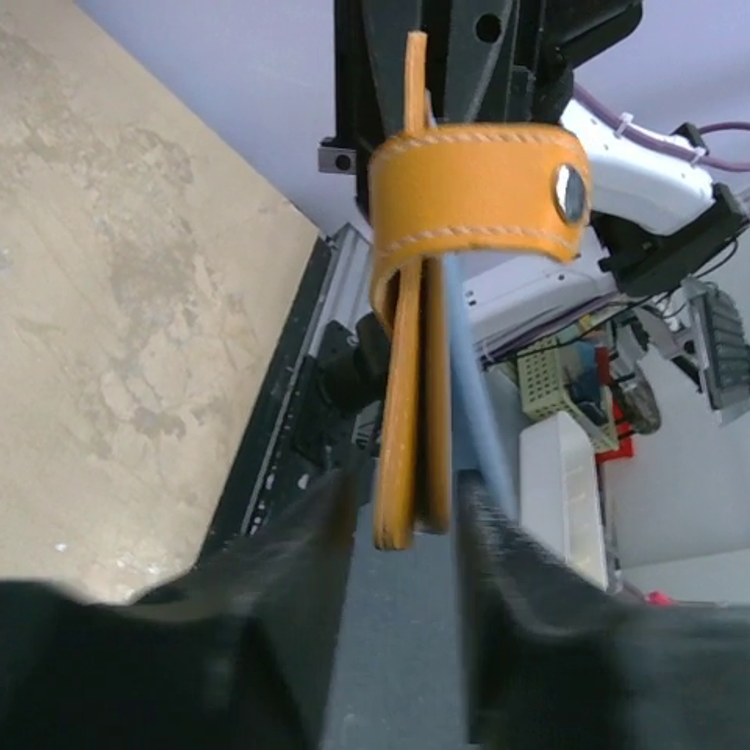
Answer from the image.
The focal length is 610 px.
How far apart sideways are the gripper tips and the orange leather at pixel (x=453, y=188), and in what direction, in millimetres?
right: 10 millimetres
